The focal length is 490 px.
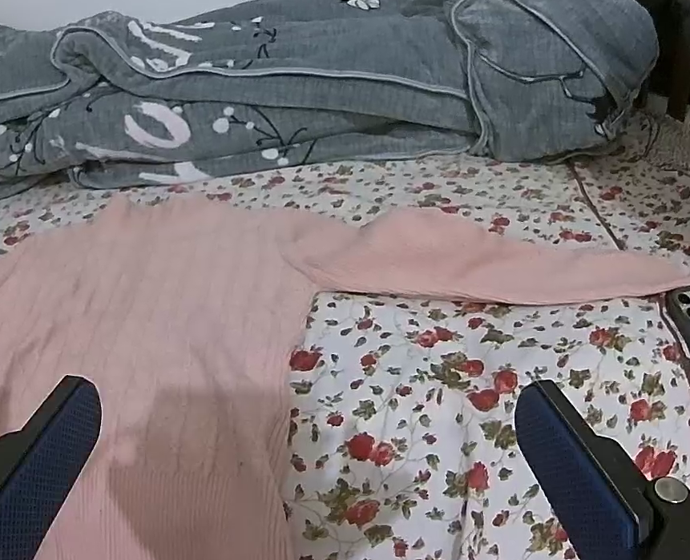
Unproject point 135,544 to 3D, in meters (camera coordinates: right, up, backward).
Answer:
(-0.132, -0.176, -0.268)

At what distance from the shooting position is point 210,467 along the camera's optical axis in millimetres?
305

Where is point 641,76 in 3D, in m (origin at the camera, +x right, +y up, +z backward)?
(0.479, 0.309, -0.634)

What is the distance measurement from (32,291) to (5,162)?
318 millimetres

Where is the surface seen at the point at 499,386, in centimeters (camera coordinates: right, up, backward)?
(10.9, -7.6, -33.2)

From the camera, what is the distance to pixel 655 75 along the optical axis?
0.712 m

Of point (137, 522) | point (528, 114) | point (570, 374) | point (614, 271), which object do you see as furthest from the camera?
point (528, 114)

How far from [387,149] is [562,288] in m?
0.352

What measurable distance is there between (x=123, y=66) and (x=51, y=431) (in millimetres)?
699

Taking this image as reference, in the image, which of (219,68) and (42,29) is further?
(42,29)

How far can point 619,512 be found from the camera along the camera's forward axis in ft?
0.221

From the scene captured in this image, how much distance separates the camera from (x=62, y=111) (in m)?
0.613

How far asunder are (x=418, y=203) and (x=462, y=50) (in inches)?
10.03

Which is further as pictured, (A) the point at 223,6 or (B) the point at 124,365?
(A) the point at 223,6

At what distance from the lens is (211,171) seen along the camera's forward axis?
667 millimetres

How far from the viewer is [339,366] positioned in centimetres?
36.9

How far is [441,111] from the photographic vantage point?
0.664 m

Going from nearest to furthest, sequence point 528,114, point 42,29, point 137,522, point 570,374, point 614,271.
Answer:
point 137,522
point 570,374
point 614,271
point 528,114
point 42,29

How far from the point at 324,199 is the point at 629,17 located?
54.6 centimetres

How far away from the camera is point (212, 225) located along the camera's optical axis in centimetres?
56.3

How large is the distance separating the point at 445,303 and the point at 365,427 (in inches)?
5.88

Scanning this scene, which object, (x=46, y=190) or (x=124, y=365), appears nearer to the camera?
(x=124, y=365)

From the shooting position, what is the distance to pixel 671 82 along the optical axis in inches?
26.83
